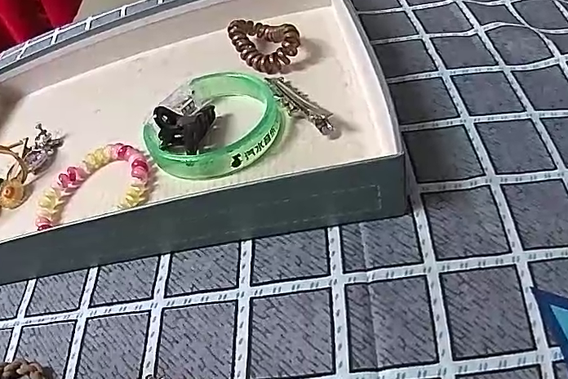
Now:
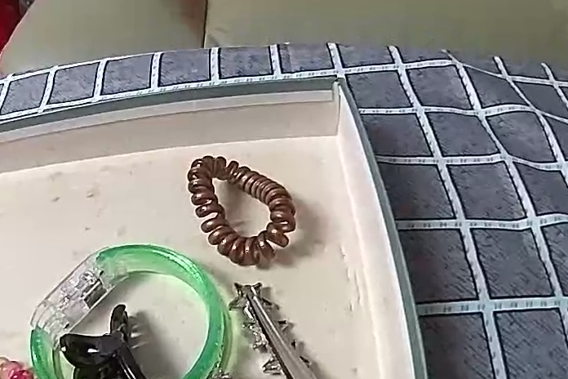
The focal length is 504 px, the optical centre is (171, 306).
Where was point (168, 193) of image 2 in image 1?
[219, 50]
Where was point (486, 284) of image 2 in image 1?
[443, 63]
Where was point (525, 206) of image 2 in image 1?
[472, 22]
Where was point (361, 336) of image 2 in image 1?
[354, 95]
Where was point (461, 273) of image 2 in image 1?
[423, 59]
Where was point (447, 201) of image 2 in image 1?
[412, 27]
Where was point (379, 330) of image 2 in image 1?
[365, 89]
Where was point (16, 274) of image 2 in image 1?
[116, 112]
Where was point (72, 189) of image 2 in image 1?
[150, 63]
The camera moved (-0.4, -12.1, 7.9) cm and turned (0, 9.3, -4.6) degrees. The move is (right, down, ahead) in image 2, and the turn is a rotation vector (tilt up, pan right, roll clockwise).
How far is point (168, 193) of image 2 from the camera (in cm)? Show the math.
In image 1: (219, 50)
Lens distortion: too large to triangulate
Estimated depth: about 24.1 cm
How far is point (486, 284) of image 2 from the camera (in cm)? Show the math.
In image 1: (443, 63)
Lens distortion: too large to triangulate
Estimated depth: about 18.2 cm
